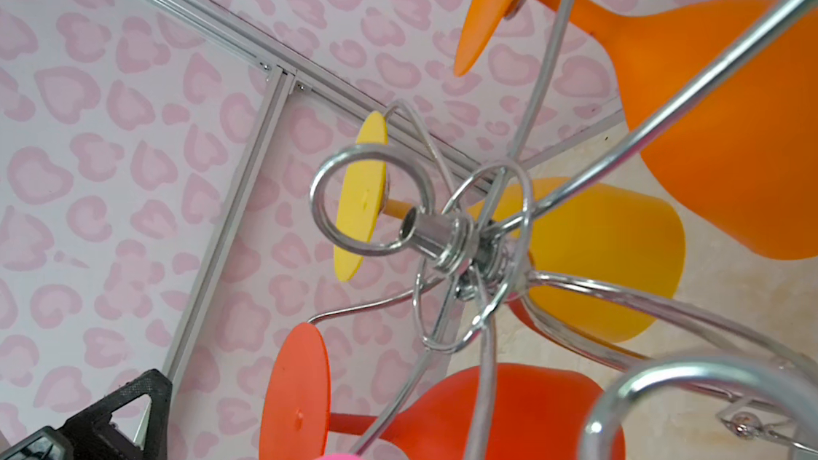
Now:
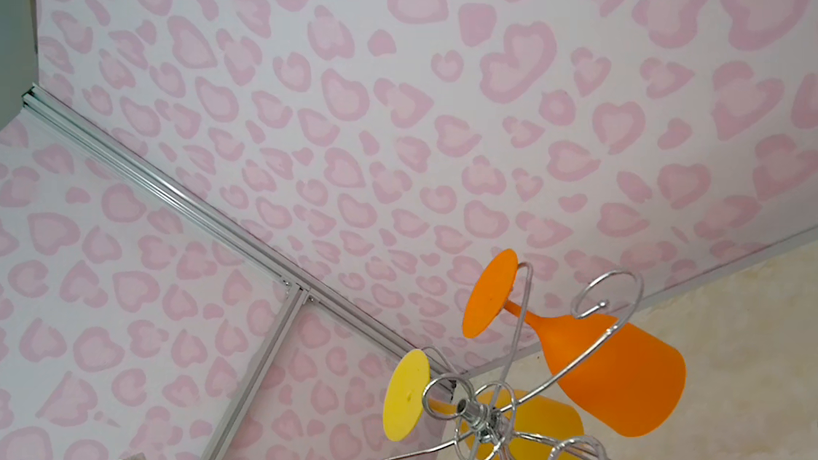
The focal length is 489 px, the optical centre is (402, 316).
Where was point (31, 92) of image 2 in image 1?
out of view
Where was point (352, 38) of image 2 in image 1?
out of view
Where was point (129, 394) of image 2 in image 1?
[90, 228]
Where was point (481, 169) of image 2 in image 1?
out of view
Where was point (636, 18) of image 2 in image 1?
out of view
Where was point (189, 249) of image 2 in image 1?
[128, 29]
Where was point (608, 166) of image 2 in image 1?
out of view
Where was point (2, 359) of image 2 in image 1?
out of view
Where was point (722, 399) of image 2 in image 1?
out of view
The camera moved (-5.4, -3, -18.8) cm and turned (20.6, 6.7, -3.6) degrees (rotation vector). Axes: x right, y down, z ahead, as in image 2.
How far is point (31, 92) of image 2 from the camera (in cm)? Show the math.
Same point in image 1: out of view, so can't triangulate
Estimated depth ≈ 84.4 cm
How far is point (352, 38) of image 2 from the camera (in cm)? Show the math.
Same point in image 1: out of view, so can't triangulate
Estimated depth ≈ 60.8 cm
